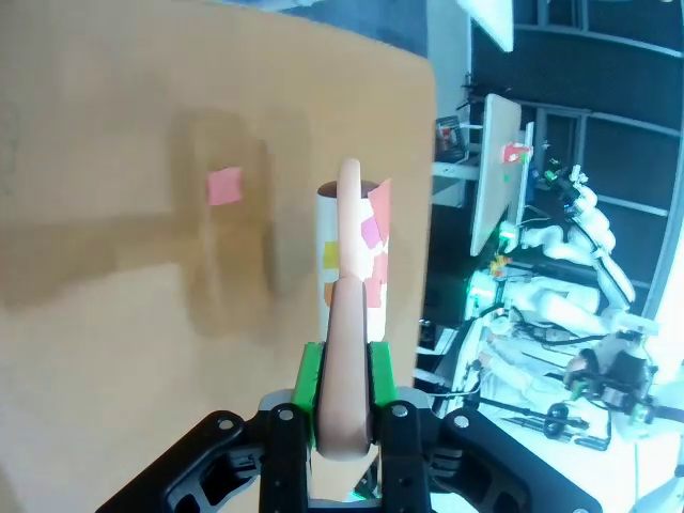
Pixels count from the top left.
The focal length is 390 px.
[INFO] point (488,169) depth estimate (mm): 1316
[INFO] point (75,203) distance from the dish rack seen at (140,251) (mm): Not in the image
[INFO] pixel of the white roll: (328,222)
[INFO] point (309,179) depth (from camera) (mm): 285
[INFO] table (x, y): (108,108)
